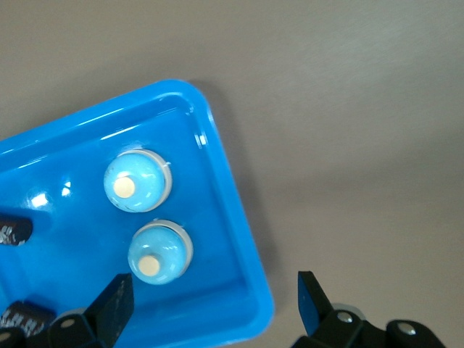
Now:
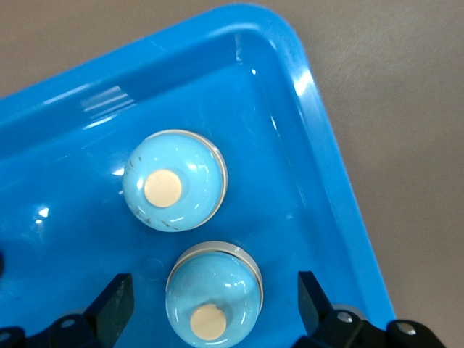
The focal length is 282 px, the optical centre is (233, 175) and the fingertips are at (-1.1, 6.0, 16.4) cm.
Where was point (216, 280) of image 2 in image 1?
[156, 242]
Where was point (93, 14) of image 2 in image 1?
[95, 75]
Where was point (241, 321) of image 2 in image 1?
[170, 267]
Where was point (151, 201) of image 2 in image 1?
[118, 194]
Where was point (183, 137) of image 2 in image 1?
[140, 156]
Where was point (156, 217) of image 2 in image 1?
[121, 203]
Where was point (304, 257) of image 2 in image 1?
[216, 231]
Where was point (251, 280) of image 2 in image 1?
[179, 244]
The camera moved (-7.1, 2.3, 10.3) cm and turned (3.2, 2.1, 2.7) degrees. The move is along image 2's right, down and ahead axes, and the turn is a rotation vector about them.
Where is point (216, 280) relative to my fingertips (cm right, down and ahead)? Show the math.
In image 1: (156, 242)
Lens distortion: small
Corrected for the turn = (156, 242) rotated by (-3.2, -2.1, -2.7) degrees = (147, 264)
Shift in x = 147 - 216 = -69 px
Pixels from centre = 147 - 233 = -86 px
Depth = (focal length · move right - pixels from centre · move ahead) / shift = (282 · (-7.1) - (-86) · 10.3) / (-69) = (-2002.2 - (-885.8)) / (-69) = -1116.4 / (-69) = 16.2 cm
Right of the camera = (x - centre x) · depth / focal length = (216 - 233) · 16.2 / 282 = -1.0 cm
Down from the camera = (y - centre y) · depth / focal length = (280 - 175) · 16.2 / 282 = 6.0 cm
Offset = (right, down, depth) - fingertips = (-1.0, 6.0, 16.2) - (-1.1, 6.0, 16.4) = (0.1, 0.0, -0.2) cm
Between the fingers? yes
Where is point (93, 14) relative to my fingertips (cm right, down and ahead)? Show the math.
In image 1: (95, 75)
Lens distortion: small
Corrected for the turn = (95, 75) rotated by (-3.2, -2.1, -2.7) degrees = (80, 97)
Shift in y = 97 - 14 = 83 px
Pixels from centre = 97 - 175 = -78 px
Depth = (focal length · move down - pixels from centre · move ahead) / shift = (282 · 2.3 - (-78) · 10.3) / 83 = (648.6 - (-803.4)) / 83 = 1452 / 83 = 17.5 cm
Right of the camera ≈ -8.8 cm
Down from the camera ≈ -10.1 cm
Offset = (right, down, depth) - fingertips = (-8.8, -10.1, 17.5) - (-1.1, 6.0, 16.4) = (-7.7, -16.1, 1.1) cm
Between the fingers? no
